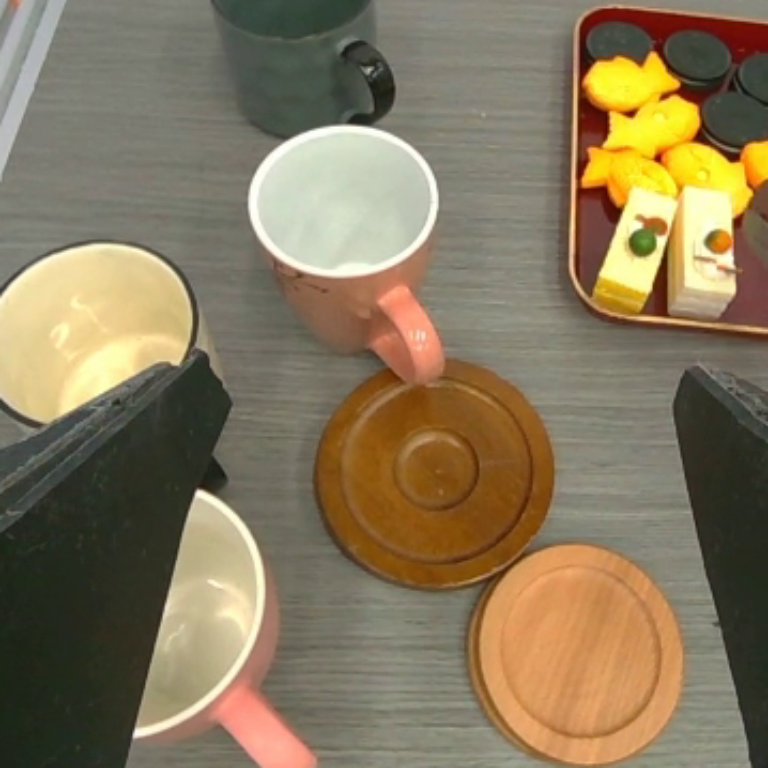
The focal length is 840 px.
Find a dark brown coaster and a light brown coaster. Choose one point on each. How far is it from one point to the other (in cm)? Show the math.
Dark brown coaster: pixel (435, 471), depth ≈ 38.9 cm
Light brown coaster: pixel (574, 651), depth ≈ 35.7 cm
Gap across the image ≈ 9.2 cm
Depth gap = 38.9 - 35.7 = 3.2 cm
Straight-line distance = sqrt(gap across the image^2 + depth gap^2) = sqrt(9.2^2 + 3.2^2) = 9.7 cm
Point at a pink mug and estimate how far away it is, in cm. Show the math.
Position in the image: (349, 251)
Edge pixels: (340, 125), (349, 351)
Span in pixels = sqrt((349 - 340)^2 + (351 - 125)^2) = 226 px
Physical span ≈ 11.0 cm
Distance = focal length * physical span / span in pixels = 840 * 11.0 / 226 = 40.9 cm
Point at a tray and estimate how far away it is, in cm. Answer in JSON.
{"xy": [766, 317], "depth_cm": 46.1}
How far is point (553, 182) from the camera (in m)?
0.501
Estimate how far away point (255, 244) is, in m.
0.467
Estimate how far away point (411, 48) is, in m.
0.553
